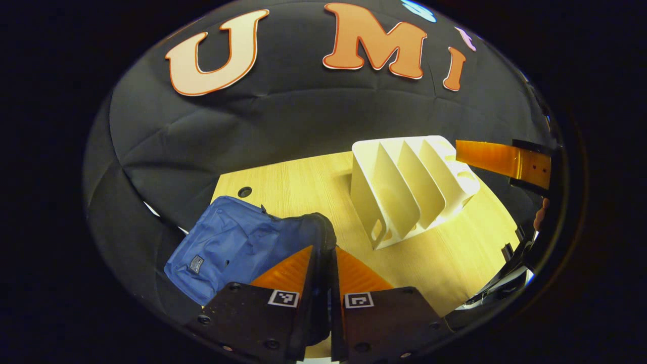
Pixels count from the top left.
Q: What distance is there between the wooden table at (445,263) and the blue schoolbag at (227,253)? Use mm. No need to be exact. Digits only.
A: 585
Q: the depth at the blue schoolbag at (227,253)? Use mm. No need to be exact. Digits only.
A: 295
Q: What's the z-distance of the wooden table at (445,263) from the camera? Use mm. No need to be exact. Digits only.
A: 320
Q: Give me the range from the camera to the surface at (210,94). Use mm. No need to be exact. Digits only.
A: 307
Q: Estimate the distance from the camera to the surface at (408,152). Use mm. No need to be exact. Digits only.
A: 431
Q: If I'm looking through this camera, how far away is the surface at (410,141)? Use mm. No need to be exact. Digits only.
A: 437
